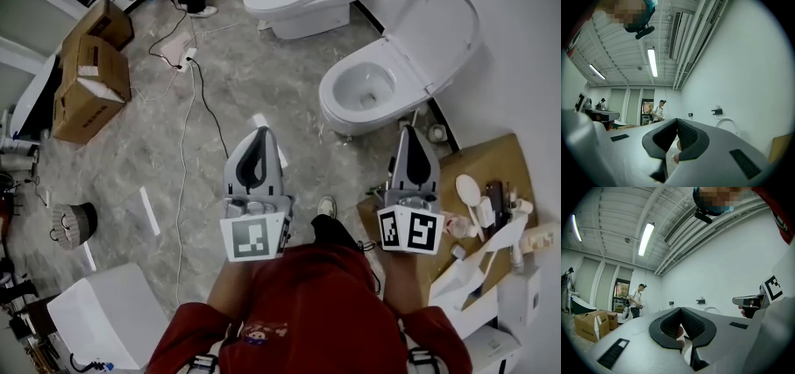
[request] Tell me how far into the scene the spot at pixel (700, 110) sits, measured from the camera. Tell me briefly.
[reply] Roughly 1.31 meters.
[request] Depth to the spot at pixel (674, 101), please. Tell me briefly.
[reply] Roughly 2.82 meters.
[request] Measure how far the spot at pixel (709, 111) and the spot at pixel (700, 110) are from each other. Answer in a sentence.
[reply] It comes to 0.31 meters.
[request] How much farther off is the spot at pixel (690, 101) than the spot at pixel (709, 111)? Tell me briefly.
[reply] Approximately 0.89 meters.
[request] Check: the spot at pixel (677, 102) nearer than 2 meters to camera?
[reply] no
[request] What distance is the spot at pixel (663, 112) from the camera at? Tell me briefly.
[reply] Roughly 2.52 meters from the viewpoint.
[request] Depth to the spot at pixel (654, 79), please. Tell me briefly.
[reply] 2.64 meters.
